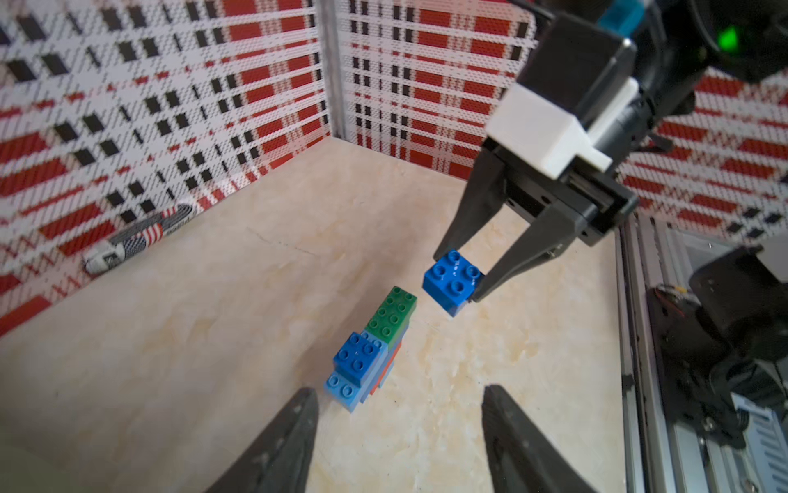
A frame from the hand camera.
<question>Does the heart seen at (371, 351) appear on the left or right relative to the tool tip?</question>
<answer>Left</answer>
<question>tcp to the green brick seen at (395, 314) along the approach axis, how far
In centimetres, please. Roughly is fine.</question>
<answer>About 18 centimetres</answer>
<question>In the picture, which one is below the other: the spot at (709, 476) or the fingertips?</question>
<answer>The spot at (709, 476)</answer>
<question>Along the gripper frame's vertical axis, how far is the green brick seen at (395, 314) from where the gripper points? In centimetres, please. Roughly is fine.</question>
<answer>Down: 11 centimetres</answer>
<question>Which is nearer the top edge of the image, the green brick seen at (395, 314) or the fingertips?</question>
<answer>The green brick seen at (395, 314)</answer>
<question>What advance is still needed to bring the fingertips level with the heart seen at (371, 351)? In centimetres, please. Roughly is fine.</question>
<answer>About 12 centimetres</answer>
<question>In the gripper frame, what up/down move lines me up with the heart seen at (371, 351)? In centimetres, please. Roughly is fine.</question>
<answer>Down: 11 centimetres</answer>
